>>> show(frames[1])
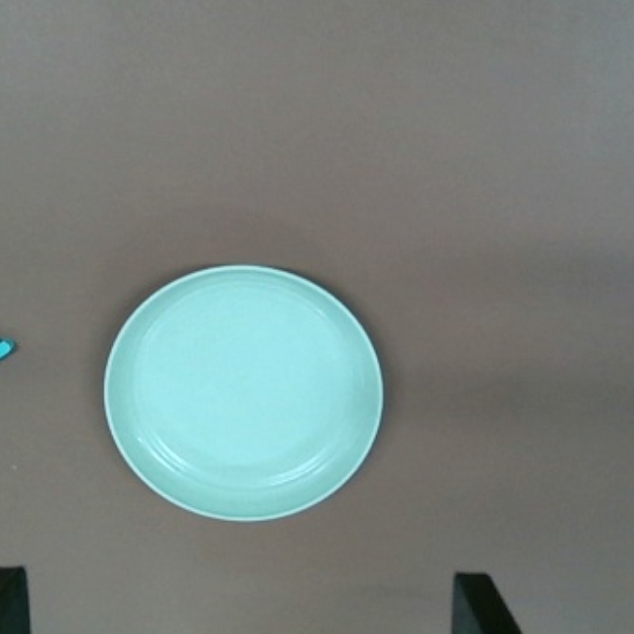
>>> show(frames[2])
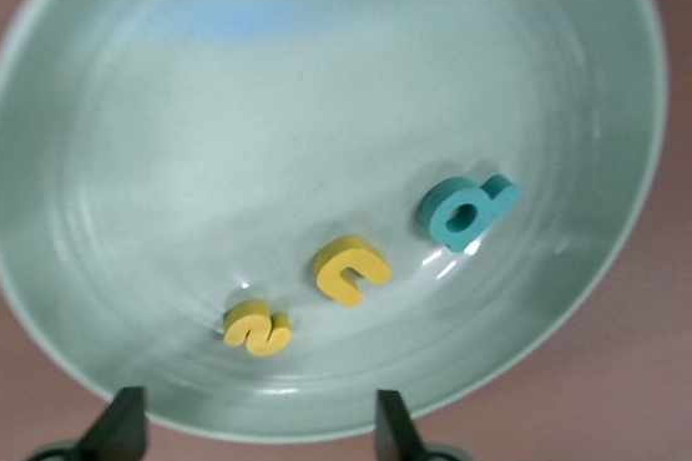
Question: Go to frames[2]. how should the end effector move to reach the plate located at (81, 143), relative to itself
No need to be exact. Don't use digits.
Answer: Five centimetres left / nine centimetres up / two centimetres back.

